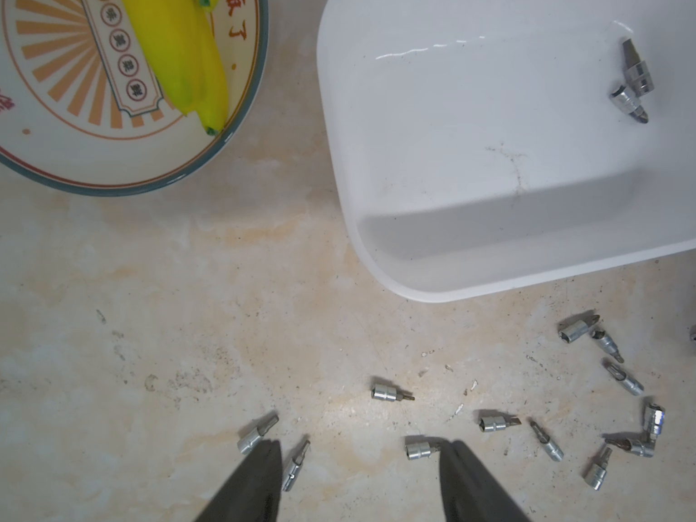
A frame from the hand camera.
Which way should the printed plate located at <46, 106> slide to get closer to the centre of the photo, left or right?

right

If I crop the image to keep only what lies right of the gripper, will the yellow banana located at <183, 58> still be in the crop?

no

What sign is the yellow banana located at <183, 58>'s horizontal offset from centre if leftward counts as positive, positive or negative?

positive

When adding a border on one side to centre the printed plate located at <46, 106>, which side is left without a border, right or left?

right

